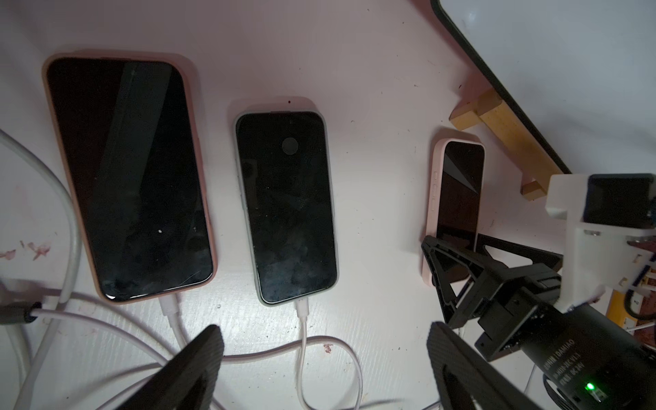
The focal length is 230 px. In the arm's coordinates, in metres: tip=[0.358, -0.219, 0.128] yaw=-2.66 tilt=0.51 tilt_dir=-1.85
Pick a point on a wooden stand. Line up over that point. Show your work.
Wooden stand: at (497, 122)
Spot straight below the gripper: (279, 253)
Error right in the picture: about 0.190 m
Error up in the picture: about 0.106 m
Picture right, in the arm's axes = (cos(yaw), sin(yaw)) = (cos(-2.66), sin(-2.66)) = (-0.886, -0.463)
Picture up, in the arm's axes = (-sin(yaw), cos(yaw)) = (0.463, -0.886)
Move = error right * picture right + error up * picture up = 0.190 * (-0.886, -0.463) + 0.106 * (0.463, -0.886) = (-0.119, -0.182) m
Target = tip + move = (0.358, -0.219) + (-0.119, -0.182) = (0.239, -0.401) m
Length of the move = sqrt((-0.119)^2 + (-0.182)^2) = 0.217 m
Lined up before the move (within 0.02 m)? 0.217 >= 0.02, so no
